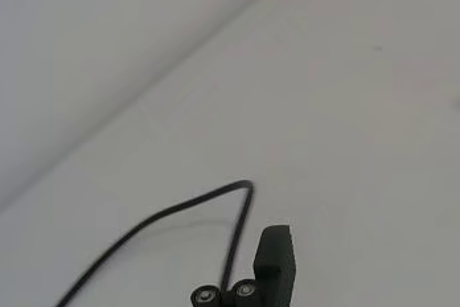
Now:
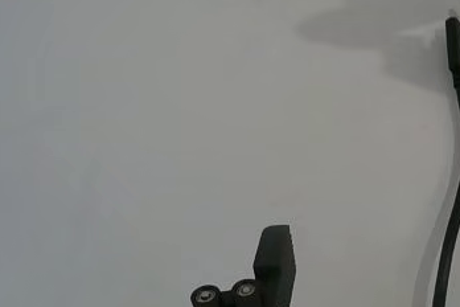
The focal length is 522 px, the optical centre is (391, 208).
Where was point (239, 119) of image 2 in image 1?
[411, 170]
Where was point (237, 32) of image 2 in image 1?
[408, 108]
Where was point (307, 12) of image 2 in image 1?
out of view
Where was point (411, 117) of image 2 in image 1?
out of view
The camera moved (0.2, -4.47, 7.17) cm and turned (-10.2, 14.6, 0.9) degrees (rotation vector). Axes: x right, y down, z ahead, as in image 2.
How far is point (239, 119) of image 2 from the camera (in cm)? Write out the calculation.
In image 1: (411, 170)
Lens distortion: small
Corrected for the turn = (411, 170) rotated by (10.2, -14.6, -0.9) degrees = (273, 72)
Disparity in y = 72 − 119 = -47 px
Pixels from centre = 72 − 208 = -136 px
Depth = (focal length × move down − pixels from centre × move ahead) ÷ disparity = (522 × (-4.47) − (-136) × 7.17) ÷ (-47) = (-2333.34 − (-975.12)) ÷ (-47) = -1358.22 ÷ (-47) = 28.9 cm
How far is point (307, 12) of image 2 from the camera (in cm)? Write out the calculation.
In image 1: out of view, so can't triangulate
Depth ≈ 32.3 cm
